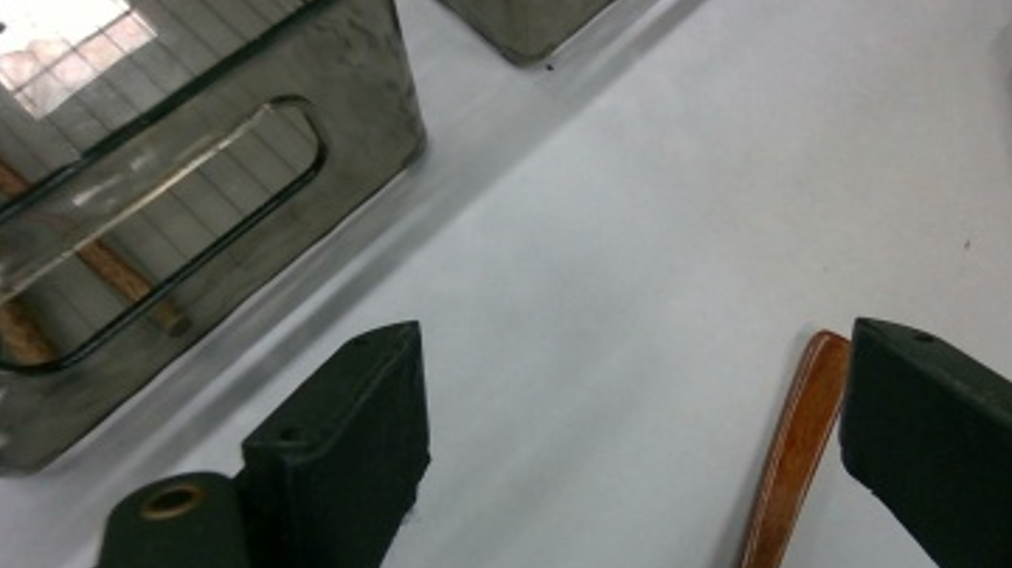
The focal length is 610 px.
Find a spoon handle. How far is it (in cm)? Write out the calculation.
Pixel: (816, 389)
Edge pixels: (759, 486), (801, 502)
Span in pixels = √((801 − 759)² + (502 − 486)²) = 45 px
True span ≈ 1.3 cm
Distance from the camera = focal length × true span ÷ span in pixels = 610 × 1.3 ÷ 45 = 17.6 cm
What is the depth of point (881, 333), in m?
0.088
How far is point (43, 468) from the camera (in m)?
0.160
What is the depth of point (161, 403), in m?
0.171
